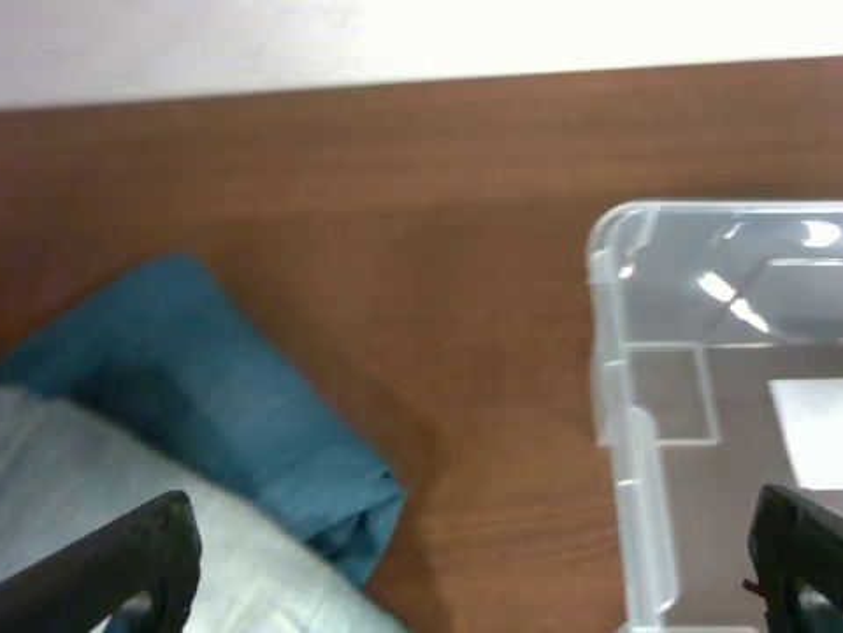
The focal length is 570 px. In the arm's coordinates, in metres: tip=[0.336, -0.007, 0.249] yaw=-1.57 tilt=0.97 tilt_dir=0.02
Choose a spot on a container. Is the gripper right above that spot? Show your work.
Container: at (815, 363)
Spot straight below the gripper: (494, 603)
Gap right in the picture ≈ 0.218 m
Gap up in the picture ≈ 0.145 m
Picture right, in the arm's axes = (cos(yaw), sin(yaw)) = (cos(-1.57), sin(-1.57)) = (0.001, -1.000)
Picture up, in the arm's axes = (-sin(yaw), cos(yaw)) = (1.000, 0.001)
Move = gap right × picture right + gap up × picture up = 0.218 × (0.001, -1.000) + 0.145 × (1.000, 0.001) = (0.145, -0.218) m
Goal = tip + move = (0.336, -0.007) + (0.145, -0.218) = (0.481, -0.225) m
Length of the move = √(0.145² + (-0.218)²) = 0.262 m
Lined up (within 0.02 m)? 0.262 ≥ 0.02, so no
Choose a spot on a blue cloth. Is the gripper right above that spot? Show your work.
Blue cloth: at (155, 354)
Spot straight below the gripper: (494, 603)
Gap right in the picture ≈ -0.204 m
Gap up in the picture ≈ 0.131 m
Picture right, in the arm's axes = (cos(yaw), sin(yaw)) = (cos(-1.57), sin(-1.57)) = (0.001, -1.000)
Picture up, in the arm's axes = (-sin(yaw), cos(yaw)) = (1.000, 0.001)
Move = gap right × picture right + gap up × picture up = -0.204 × (0.001, -1.000) + 0.131 × (1.000, 0.001) = (0.131, 0.204) m
Goal = tip + move = (0.336, -0.007) + (0.131, 0.204) = (0.467, 0.197) m
Length of the move = √(0.131² + 0.204²) = 0.242 m
Lined up (within 0.02 m)? 0.242 ≥ 0.02, so no
